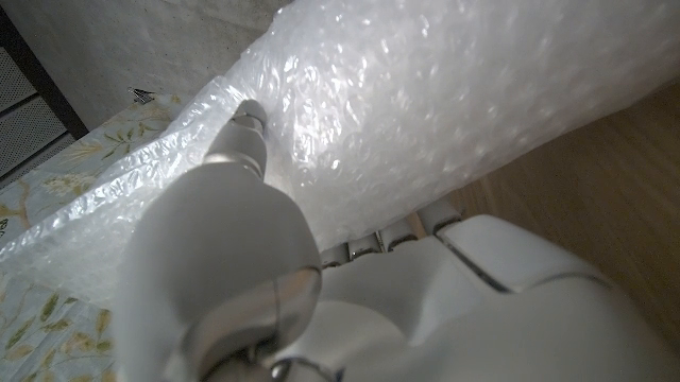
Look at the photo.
1. Estimate the real-world distance between the point at (x=57, y=21) and the point at (x=58, y=311). Use cm.
119.8 cm
2. Estimate how far from the lens the point at (x=58, y=311) is. Use cm.
35.7 cm
3. depth of the point at (x=493, y=177)
Use cm.
28.0 cm
4. Looking at this photo, would you say the point at (x=62, y=101) is nearer to the camera than the point at (x=137, y=49)?
nope
5. The point at (x=163, y=122) or the point at (x=57, y=21): which one is farther away from the camera?
the point at (x=57, y=21)
